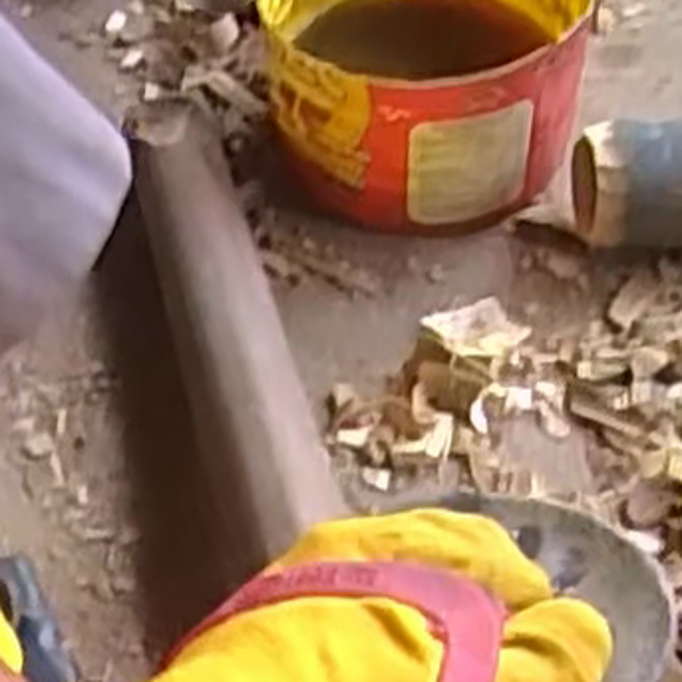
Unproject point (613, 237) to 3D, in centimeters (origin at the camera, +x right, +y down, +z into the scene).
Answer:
(11.7, -4.4, 60.9)

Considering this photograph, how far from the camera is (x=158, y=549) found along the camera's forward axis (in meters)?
0.560

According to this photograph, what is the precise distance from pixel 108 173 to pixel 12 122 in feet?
0.089

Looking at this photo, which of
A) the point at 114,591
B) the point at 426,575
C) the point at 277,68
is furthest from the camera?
the point at 277,68

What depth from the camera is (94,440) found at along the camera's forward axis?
600 millimetres

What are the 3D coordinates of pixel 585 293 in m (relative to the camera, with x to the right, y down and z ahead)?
(0.107, -0.021, 0.628)

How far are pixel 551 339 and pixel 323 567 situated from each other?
0.656 feet

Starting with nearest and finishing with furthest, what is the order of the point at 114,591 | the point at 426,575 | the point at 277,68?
the point at 426,575, the point at 114,591, the point at 277,68

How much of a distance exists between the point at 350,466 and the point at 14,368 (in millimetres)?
152

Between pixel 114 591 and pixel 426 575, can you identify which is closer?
pixel 426 575

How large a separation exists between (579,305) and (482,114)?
0.319ft

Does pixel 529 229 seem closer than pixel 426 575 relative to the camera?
No

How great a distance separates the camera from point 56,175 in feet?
1.091

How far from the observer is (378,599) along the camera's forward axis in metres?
0.437

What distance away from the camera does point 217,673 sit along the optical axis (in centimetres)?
42.3

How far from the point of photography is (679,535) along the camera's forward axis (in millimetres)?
551

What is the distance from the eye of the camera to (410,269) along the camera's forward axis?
64.7cm

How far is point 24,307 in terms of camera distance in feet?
1.089

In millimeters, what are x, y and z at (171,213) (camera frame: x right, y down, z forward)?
(-72, -55, 609)

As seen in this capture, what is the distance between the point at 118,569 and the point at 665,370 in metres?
0.235

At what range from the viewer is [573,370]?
602 millimetres

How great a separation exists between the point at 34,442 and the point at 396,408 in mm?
151

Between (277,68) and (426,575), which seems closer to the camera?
(426,575)
